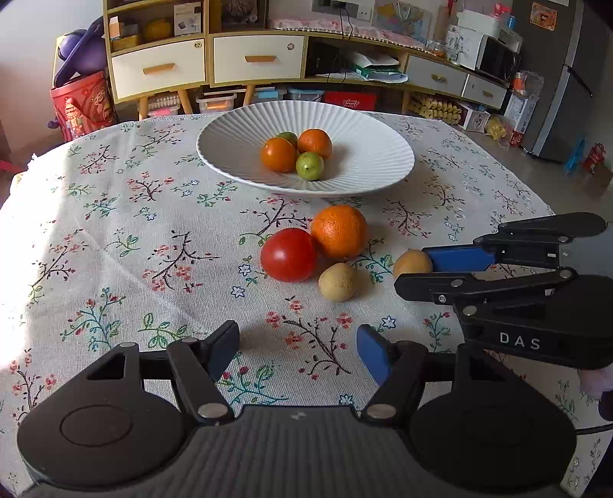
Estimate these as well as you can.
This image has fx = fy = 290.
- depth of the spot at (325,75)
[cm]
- The depth is 105.7cm.
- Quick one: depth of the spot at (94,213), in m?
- Roughly 0.214m.
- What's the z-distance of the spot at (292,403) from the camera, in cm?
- It's roughly 13.8cm from the lens.
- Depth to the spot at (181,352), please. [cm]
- The depth is 8.9cm.
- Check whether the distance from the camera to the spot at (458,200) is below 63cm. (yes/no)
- yes
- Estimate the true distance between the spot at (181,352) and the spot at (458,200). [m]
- Roughly 0.318m in a straight line.
